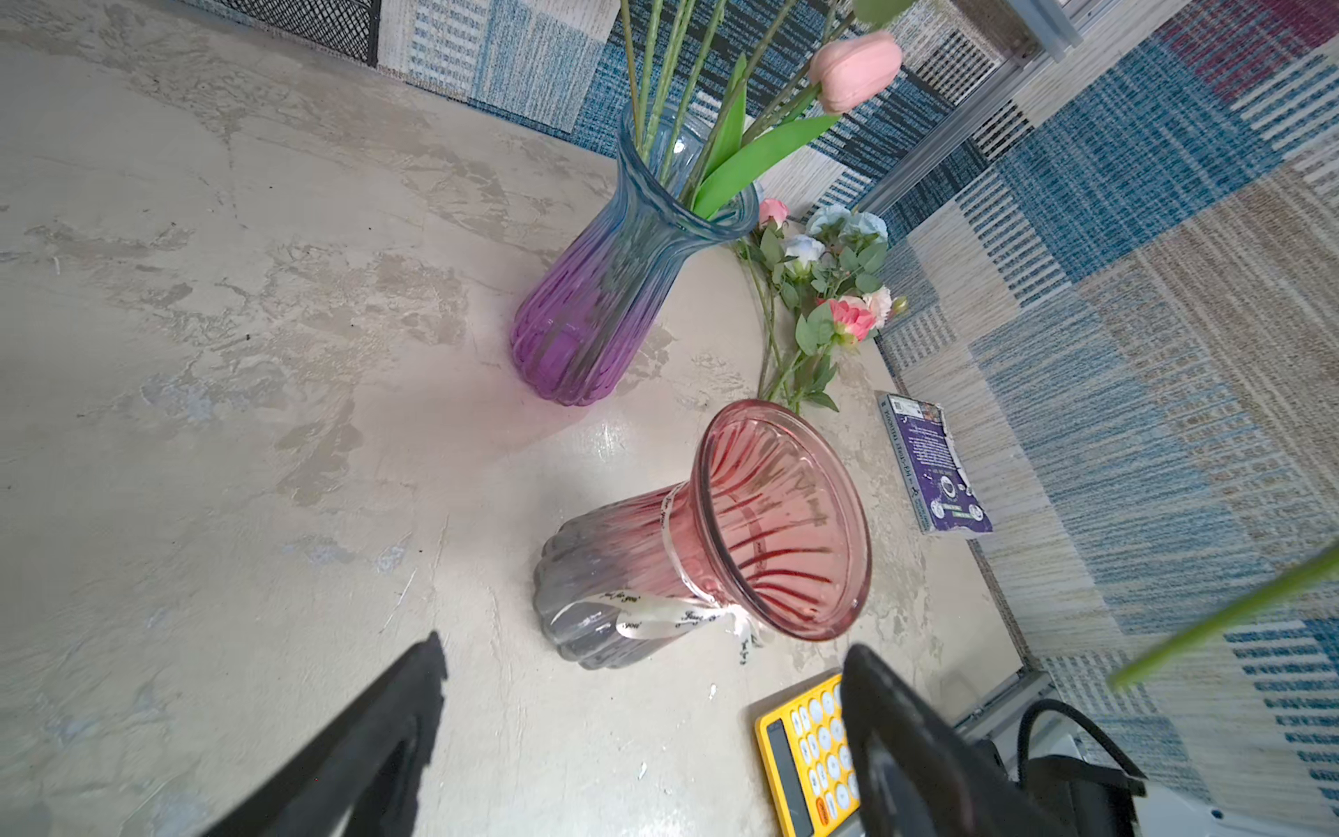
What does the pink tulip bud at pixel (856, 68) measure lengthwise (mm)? 44mm.
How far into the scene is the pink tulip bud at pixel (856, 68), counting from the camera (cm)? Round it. 25cm.
